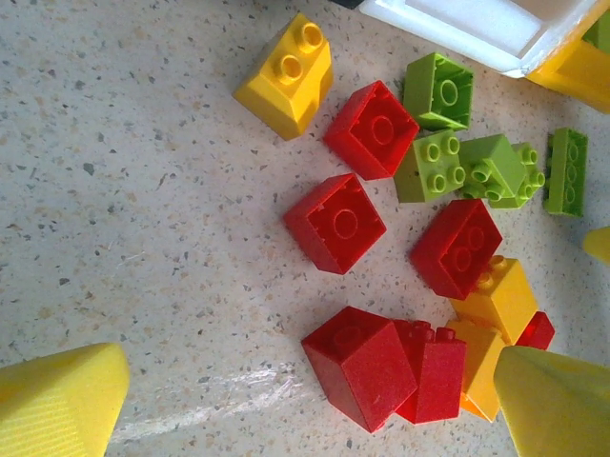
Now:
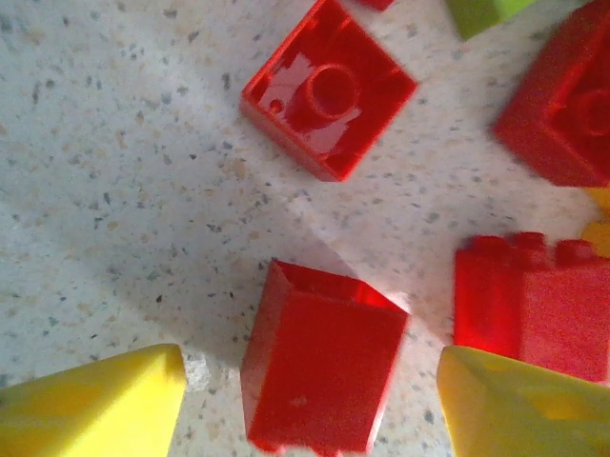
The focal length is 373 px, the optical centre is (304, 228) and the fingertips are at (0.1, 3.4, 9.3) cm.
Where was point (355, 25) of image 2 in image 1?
[363, 192]
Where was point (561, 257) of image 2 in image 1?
[438, 337]
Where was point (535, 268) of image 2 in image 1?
[428, 341]
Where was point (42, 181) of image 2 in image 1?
[147, 236]
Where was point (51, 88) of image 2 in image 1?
[173, 178]
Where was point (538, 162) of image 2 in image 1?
[430, 279]
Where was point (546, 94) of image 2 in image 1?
[439, 244]
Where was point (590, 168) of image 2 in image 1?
[457, 288]
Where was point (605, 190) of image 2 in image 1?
[460, 302]
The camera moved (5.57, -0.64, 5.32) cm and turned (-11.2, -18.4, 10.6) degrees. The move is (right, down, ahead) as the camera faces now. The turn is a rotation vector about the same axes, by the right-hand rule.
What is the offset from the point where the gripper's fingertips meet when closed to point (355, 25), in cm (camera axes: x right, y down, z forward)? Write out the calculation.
In image 1: (363, 192)
Lens distortion: small
Corrected for the turn = (363, 192) rotated by (11.2, 18.4, -10.6) degrees = (486, 83)
Disparity in x = 486 − 355 = 131 px
Pixels from centre = 486 − 304 = 182 px
Depth = (focal length × move right − pixels from centre × move ahead) / disparity = (373 × 5.57 − 182 × 5.32) / 131 = (2077.61 − 968.24) / 131 = 1109.37 / 131 = 8.5 cm
Right of the camera = (x − centre x) × depth / focal length = (355 − 304) × 8.5 / 373 = 1.2 cm
Down from the camera = (y − centre y) × depth / focal length = (25 − 228) × 8.5 / 373 = -4.6 cm
From the fingertips = (right, down, depth) − fingertips = (1.2, -4.6, 8.5) − (0.1, 3.4, 9.3) = (1.1, -8.0, -0.8) cm
Between the fingers? no
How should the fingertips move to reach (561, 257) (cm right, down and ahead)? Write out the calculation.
In image 1: (438, 337)
Lens distortion: small
Corrected for the turn = (438, 337) rotated by (11.2, 18.4, -10.6) degrees = (604, 232)
Disparity in x = 604 − 561 = 43 px
Pixels from centre = 604 − 304 = 300 px
Depth = (focal length × move right − pixels from centre × move ahead) / disparity = (373 × 5.57 − 300 × 5.32) / 43 = (2077.61 − 1596) / 43 = 481.61 / 43 = 11.2 cm
Right of the camera = (x − centre x) × depth / focal length = (561 − 304) × 11.2 / 373 = 7.7 cm
Down from the camera = (y − centre y) × depth / focal length = (257 − 228) × 11.2 / 373 = 0.9 cm
From the fingertips = (right, down, depth) − fingertips = (7.7, 0.9, 11.2) − (0.1, 3.4, 9.3) = (7.6, -2.5, 1.9) cm
Between the fingers? no
